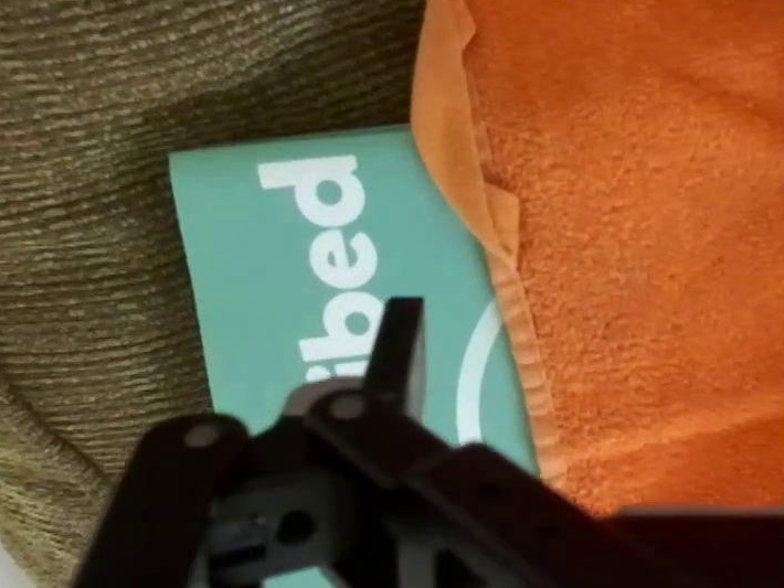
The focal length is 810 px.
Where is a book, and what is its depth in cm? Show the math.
Pixel: (245, 275)
Edges: (202, 341), (491, 287)
Size in pixels = √((491 - 202)² + (341 - 287)²) = 294 px
True size ≈ 7.9 cm
Depth = focal length · true size / size in pixels = 810 · 7.9 / 294 = 21.8 cm
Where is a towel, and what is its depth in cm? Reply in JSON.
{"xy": [710, 164], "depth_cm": 21.2}
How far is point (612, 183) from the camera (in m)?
0.21
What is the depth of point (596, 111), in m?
0.21
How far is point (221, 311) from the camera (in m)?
0.22
